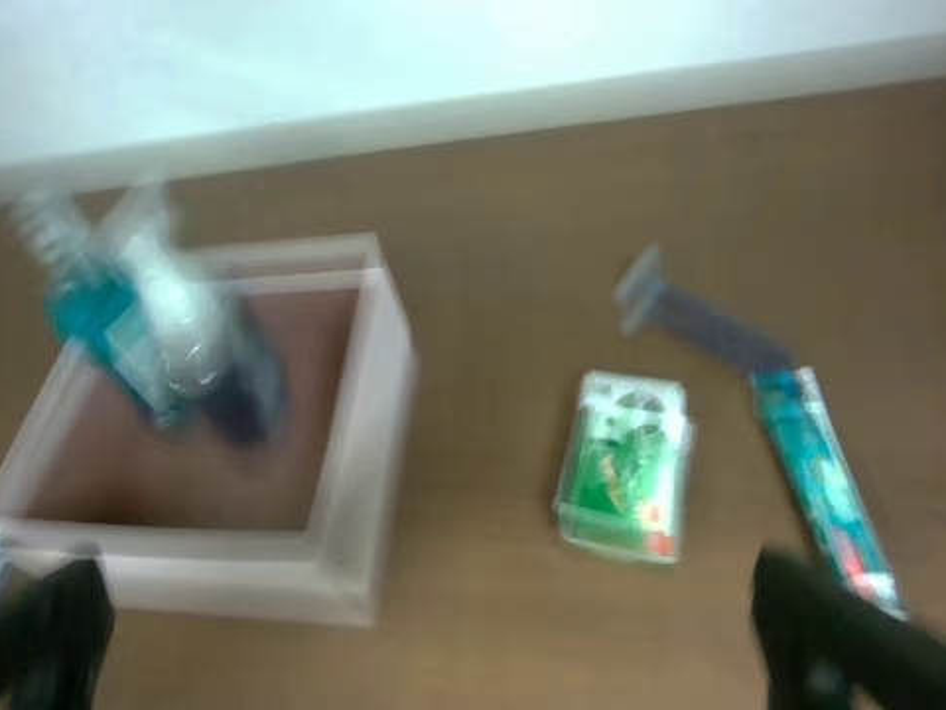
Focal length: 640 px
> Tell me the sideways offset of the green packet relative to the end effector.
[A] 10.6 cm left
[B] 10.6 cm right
B
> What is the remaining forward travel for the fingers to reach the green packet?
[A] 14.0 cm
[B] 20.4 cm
B
